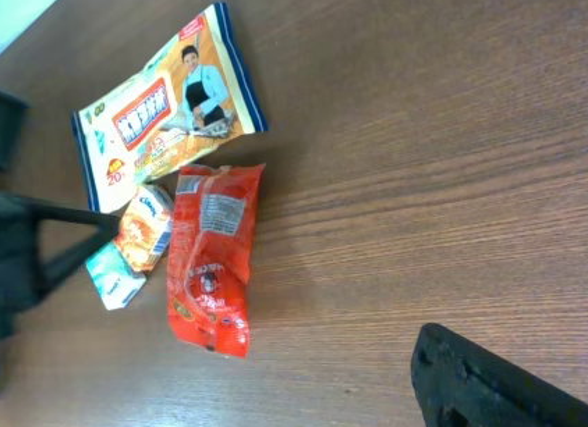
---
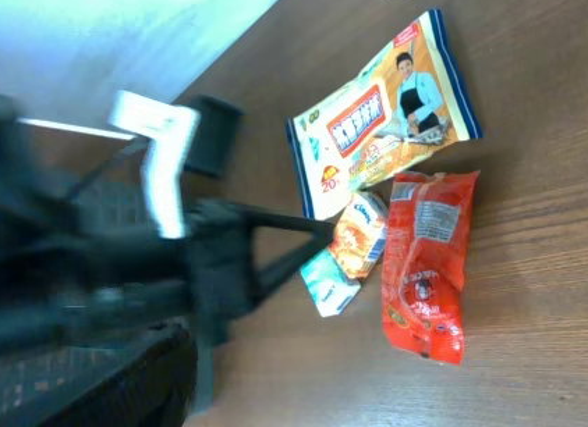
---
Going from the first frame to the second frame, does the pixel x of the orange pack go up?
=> yes
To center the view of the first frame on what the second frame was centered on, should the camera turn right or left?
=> left
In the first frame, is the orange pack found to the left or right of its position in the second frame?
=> left
